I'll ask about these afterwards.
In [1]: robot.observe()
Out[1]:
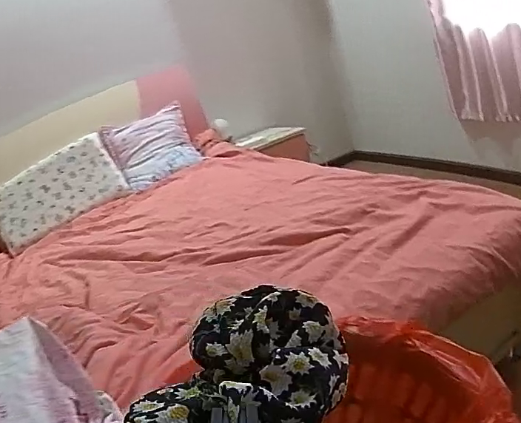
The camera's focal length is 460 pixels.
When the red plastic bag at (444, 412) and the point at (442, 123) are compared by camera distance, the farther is the point at (442, 123).
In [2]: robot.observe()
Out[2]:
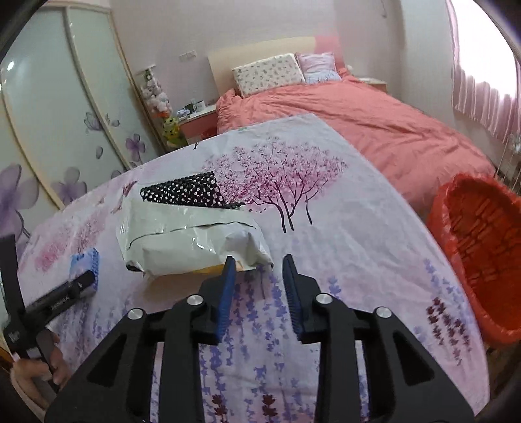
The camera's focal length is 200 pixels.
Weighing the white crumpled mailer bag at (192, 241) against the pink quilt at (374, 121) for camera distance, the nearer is the white crumpled mailer bag.
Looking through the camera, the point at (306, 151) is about 0.29m away.
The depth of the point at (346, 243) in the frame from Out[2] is 0.17m.
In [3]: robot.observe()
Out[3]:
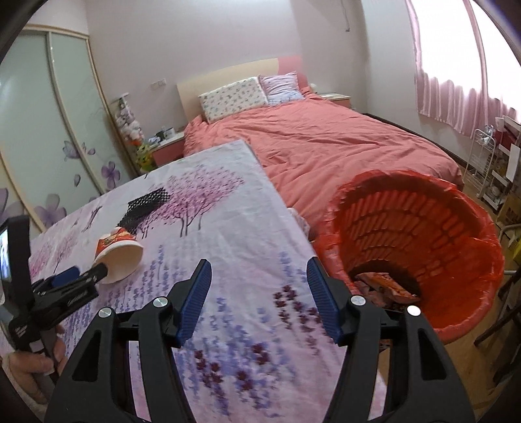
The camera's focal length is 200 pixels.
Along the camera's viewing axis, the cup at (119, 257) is 0.20m out.
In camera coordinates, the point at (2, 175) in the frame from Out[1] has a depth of 2.06m.
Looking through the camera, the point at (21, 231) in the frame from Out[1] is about 1.93m away.
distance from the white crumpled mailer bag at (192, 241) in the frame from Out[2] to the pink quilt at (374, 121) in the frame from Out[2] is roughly 1.15m
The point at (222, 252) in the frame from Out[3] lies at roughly 0.22m from the camera.
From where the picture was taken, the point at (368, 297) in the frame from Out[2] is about 0.13m away.
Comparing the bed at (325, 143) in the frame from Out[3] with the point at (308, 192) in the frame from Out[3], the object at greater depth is the bed at (325, 143) in the frame from Out[3].
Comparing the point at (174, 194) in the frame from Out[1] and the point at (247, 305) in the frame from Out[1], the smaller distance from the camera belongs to the point at (247, 305) in the frame from Out[1].
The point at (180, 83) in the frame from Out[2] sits 1.75m from the camera.
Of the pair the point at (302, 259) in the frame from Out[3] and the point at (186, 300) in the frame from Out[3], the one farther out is the point at (302, 259) in the frame from Out[3].
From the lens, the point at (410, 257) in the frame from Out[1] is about 0.91m away.
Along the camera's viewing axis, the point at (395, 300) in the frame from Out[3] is 0.31m out.
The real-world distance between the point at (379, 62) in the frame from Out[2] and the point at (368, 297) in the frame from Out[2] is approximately 3.02m.
